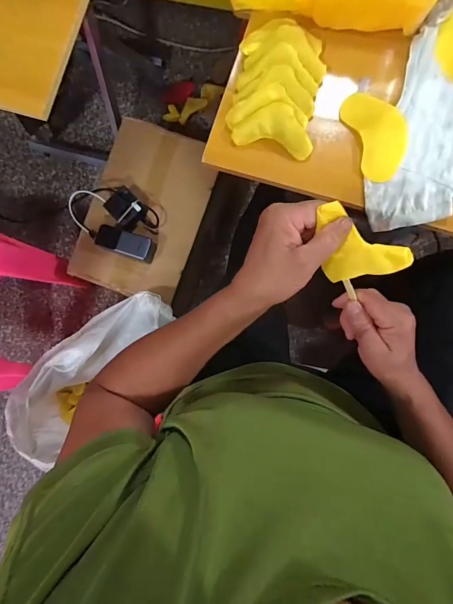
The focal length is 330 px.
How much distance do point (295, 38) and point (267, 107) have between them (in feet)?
0.318

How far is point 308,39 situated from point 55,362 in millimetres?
711

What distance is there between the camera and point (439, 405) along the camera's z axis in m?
0.362

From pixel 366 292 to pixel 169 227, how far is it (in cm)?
56.5

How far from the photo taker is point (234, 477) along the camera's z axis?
0.234 m

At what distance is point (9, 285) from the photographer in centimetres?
102.5

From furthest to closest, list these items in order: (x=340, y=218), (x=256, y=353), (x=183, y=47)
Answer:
(x=183, y=47) → (x=256, y=353) → (x=340, y=218)

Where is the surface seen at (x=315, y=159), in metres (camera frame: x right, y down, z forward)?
(0.121, -0.194, 0.452)

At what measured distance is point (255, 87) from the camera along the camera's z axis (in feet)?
1.447

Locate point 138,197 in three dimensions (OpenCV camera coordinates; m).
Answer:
(-0.214, -0.254, 0.803)

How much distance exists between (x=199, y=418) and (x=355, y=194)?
1.156ft

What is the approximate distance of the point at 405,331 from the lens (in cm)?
32.0

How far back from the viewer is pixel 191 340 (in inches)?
12.33

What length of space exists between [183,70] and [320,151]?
33.10 inches

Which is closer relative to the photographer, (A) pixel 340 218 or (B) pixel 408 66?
(A) pixel 340 218

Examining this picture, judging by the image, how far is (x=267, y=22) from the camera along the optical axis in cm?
46.8

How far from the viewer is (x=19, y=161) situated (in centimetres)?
107.3

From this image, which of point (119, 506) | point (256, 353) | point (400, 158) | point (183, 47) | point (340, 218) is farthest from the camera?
point (183, 47)

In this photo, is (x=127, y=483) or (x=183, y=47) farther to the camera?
(x=183, y=47)

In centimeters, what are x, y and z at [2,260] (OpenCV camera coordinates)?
(-49.5, -9.1, 73.3)

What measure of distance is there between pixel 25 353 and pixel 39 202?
48.5 cm

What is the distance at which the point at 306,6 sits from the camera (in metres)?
0.437

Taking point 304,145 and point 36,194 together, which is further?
point 36,194
